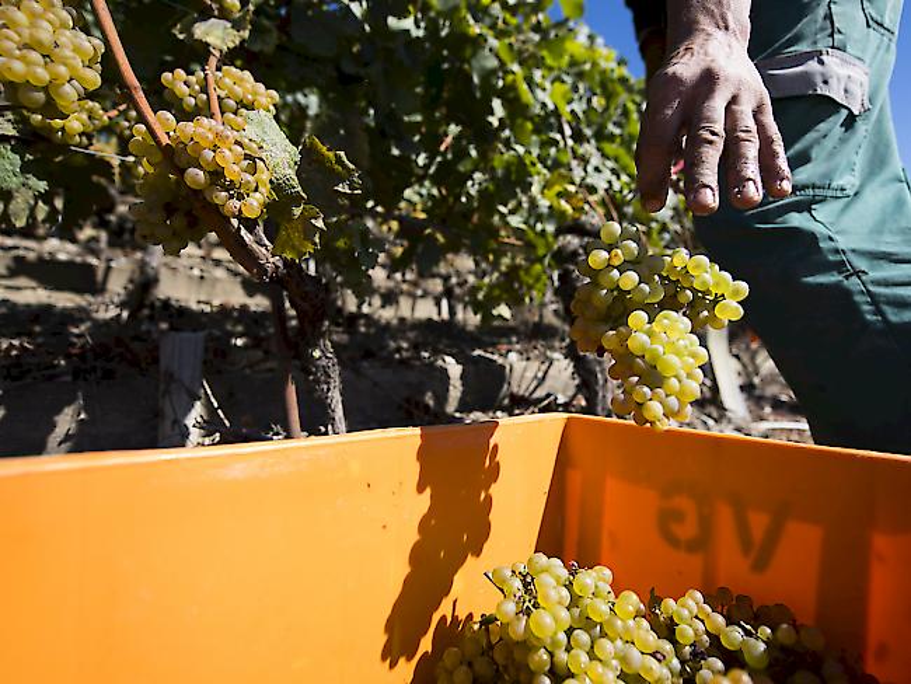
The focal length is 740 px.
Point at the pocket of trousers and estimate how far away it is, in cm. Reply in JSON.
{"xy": [820, 117], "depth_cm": 83.4}
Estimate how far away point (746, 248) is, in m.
0.850
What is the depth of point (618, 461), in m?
0.711
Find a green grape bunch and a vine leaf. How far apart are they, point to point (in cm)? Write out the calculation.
Green grape bunch: pixel (651, 320), depth ~ 61.8 cm
Vine leaf: pixel (285, 189), depth ~ 68.4 cm
Difference across the image ~ 34.1 cm
Depth difference = 68.4 - 61.8 = 6.6 cm
Total distance = sqrt(difference across the image**2 + depth difference**2) = sqrt(34.1**2 + 6.6**2) = 34.7 cm
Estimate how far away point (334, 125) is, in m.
1.050
